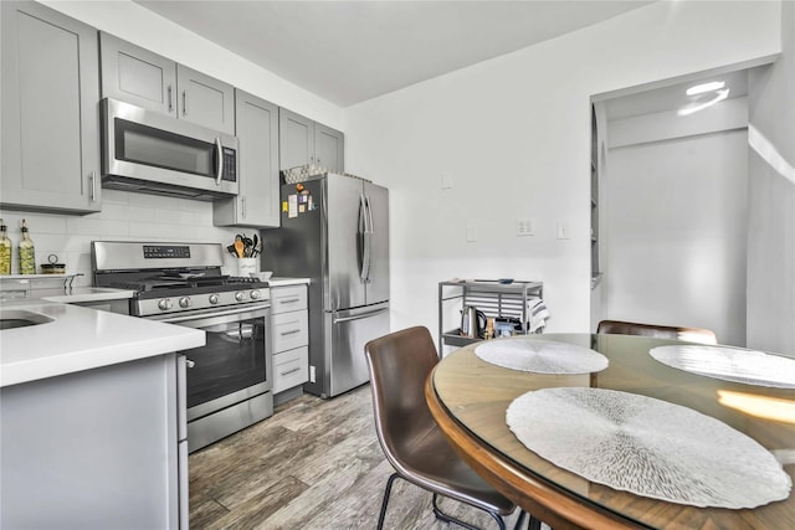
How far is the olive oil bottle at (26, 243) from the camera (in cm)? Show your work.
Endpoints: (24, 219), (27, 274)
True size: about 29.7 cm
Size in the image = sqrt((27 - 24)^2 + (274 - 219)^2) = 55 px
Focal length: about 350 px
Depth = focal length * true size / size in the image = 350 * 29.7 / 55 = 189.0 cm
